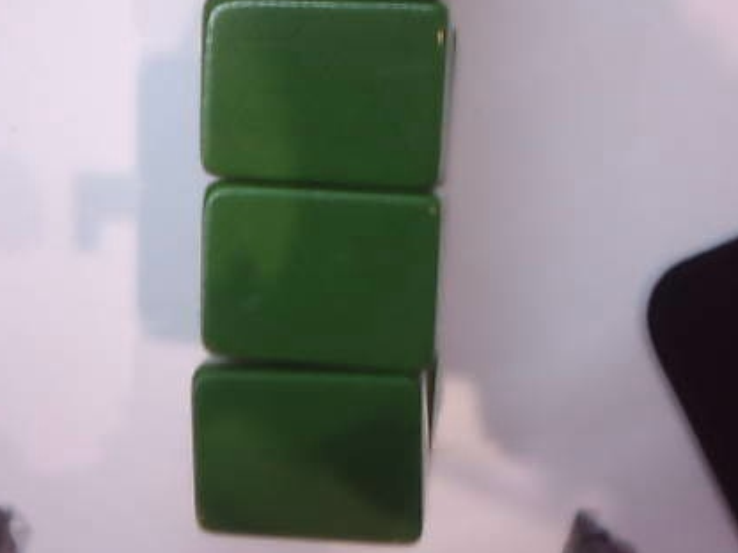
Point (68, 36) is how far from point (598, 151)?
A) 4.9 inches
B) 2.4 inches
A
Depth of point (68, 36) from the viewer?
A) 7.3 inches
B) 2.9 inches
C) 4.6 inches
A
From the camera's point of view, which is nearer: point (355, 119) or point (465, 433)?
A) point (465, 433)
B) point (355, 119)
B
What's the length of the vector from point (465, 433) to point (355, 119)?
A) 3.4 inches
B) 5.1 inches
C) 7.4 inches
A
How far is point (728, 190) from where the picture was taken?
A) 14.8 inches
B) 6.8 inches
B
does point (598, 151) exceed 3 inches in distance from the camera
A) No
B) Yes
B
